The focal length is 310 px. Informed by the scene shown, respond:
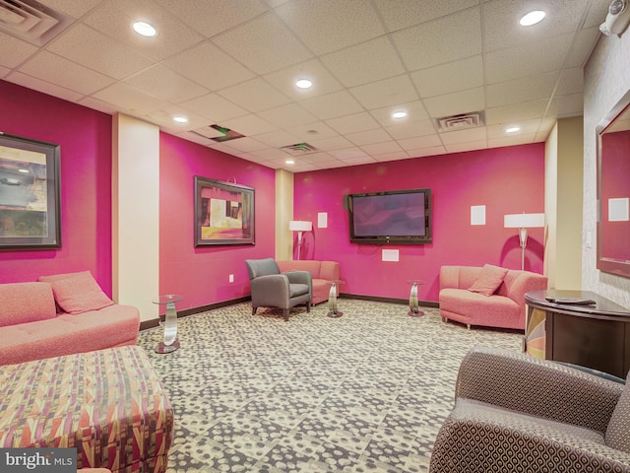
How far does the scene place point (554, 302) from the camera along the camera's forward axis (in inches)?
75.8

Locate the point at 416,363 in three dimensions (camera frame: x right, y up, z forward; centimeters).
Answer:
(103, -128, 309)

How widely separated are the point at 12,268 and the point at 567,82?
19.4 feet

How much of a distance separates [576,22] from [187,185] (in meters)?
4.85

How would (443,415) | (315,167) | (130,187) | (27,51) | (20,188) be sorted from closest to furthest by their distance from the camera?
(443,415) < (27,51) < (20,188) < (130,187) < (315,167)

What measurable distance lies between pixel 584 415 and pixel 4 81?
5.20 m

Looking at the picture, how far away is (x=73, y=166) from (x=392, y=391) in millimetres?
4227

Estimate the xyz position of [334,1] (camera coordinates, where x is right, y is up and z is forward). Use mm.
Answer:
(127, 1556, 2021)

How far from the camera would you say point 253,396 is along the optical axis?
241cm

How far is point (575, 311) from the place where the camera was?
1.76m

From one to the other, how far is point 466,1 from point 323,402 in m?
2.98

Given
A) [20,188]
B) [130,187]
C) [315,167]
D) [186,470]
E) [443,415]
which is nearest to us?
[186,470]

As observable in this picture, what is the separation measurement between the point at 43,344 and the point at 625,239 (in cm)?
418

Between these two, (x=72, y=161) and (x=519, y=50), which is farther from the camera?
(x=72, y=161)

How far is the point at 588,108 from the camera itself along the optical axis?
2586 mm

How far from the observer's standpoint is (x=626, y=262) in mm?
1792

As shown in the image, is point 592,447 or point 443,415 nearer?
point 592,447

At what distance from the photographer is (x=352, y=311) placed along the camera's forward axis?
5.32 m

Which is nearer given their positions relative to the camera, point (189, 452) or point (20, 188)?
point (189, 452)

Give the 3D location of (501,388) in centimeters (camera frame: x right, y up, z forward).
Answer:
(89, -73, 146)

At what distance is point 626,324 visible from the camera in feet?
5.47

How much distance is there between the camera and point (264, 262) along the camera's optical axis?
5.60m

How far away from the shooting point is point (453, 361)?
10.3 ft
